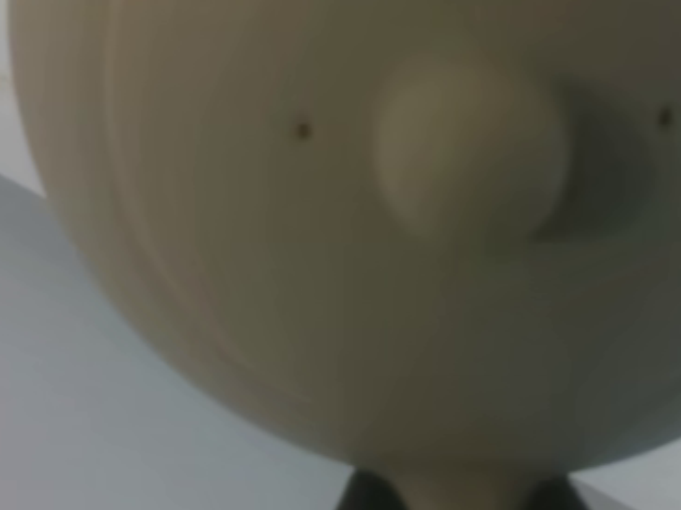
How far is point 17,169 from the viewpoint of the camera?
17.17 inches

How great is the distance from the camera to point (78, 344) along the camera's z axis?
464 millimetres

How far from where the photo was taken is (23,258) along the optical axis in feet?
1.489

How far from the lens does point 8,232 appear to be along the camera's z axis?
1.480 ft

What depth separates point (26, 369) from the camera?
0.449 metres

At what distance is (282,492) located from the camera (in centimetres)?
50.0

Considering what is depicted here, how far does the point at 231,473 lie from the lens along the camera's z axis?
0.490m

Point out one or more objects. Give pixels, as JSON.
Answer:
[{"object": "brown teapot", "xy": [470, 10]}]
